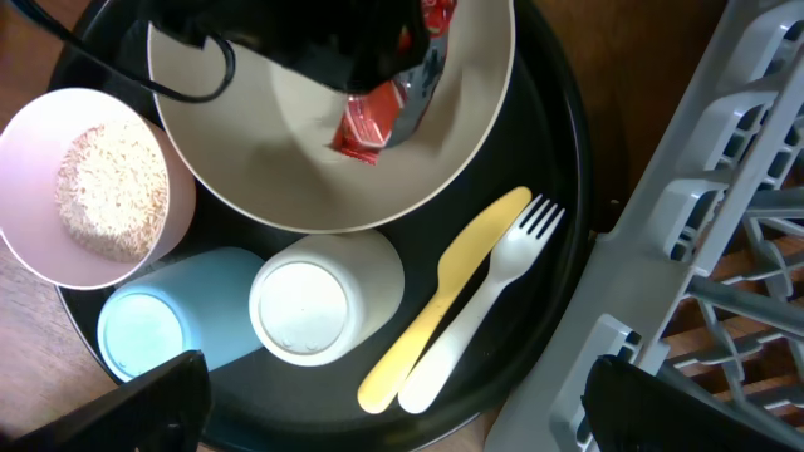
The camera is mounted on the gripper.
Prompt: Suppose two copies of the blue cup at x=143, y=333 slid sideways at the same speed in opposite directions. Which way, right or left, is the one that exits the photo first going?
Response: left

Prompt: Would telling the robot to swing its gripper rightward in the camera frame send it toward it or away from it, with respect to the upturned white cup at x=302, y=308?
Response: away from it

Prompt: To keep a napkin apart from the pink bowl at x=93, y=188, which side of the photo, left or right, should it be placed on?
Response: right

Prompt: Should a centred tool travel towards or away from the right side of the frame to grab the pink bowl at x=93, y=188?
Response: away from

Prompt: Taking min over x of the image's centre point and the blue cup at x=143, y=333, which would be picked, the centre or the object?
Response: the object

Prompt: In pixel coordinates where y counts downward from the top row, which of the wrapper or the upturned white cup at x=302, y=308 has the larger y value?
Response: the upturned white cup

